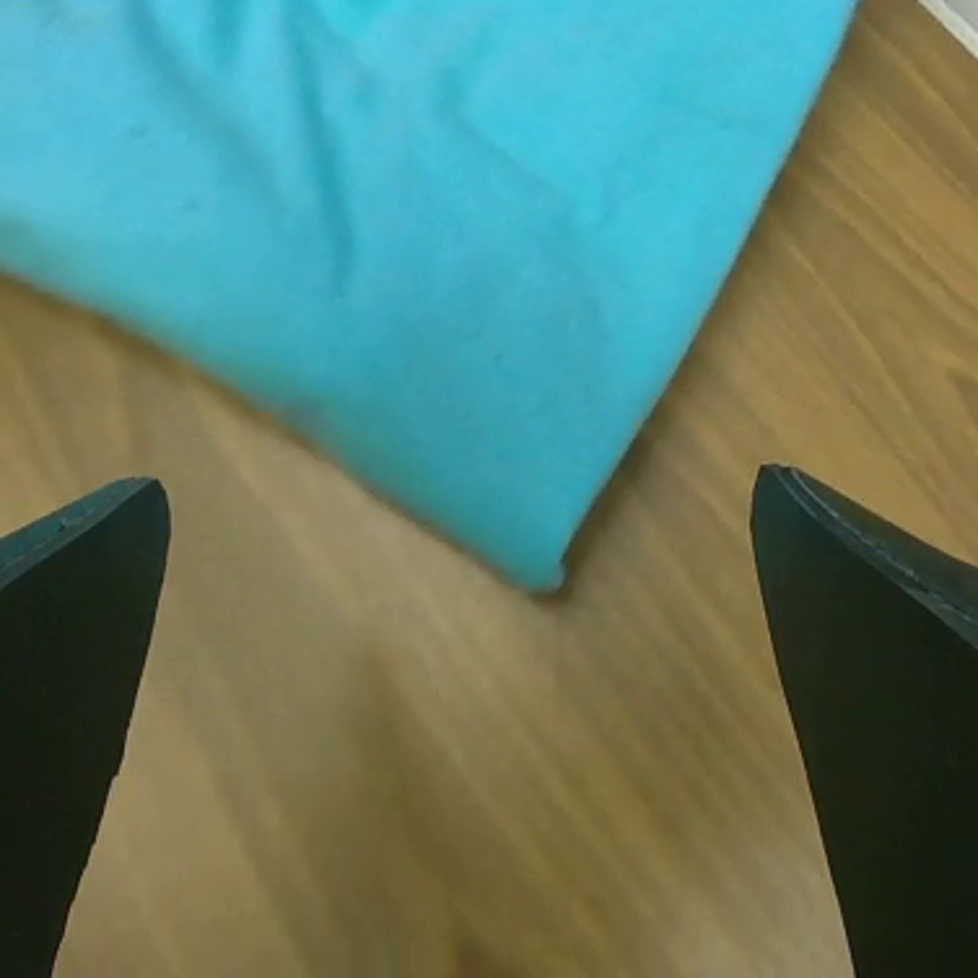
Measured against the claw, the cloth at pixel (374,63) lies left.
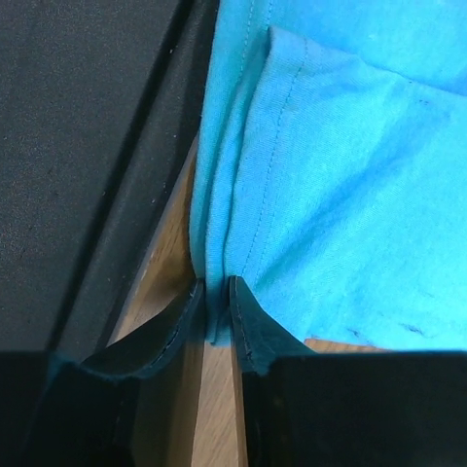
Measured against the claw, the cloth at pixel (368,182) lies right.
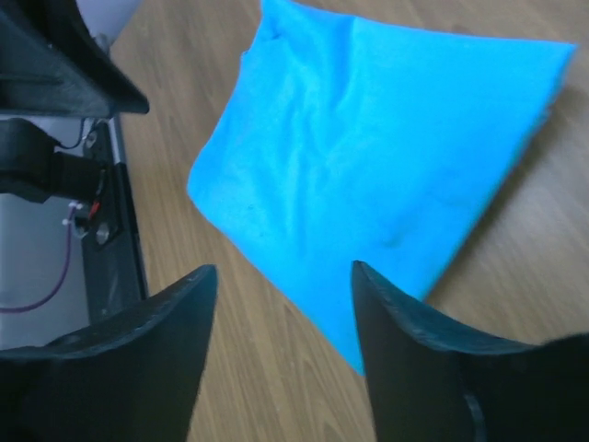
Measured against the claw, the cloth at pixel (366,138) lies right.
